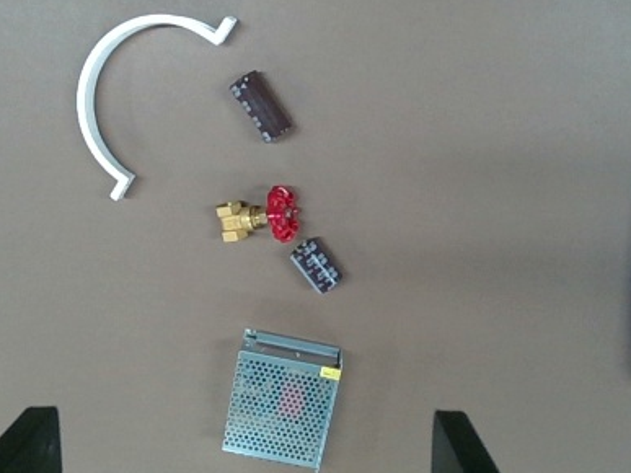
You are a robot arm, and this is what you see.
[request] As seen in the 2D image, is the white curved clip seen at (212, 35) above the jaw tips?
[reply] Yes.
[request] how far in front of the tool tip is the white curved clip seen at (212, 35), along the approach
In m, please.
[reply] Close to 0.408 m.
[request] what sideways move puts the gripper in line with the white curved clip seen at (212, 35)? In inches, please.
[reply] 2.1 in to the left, more or less.
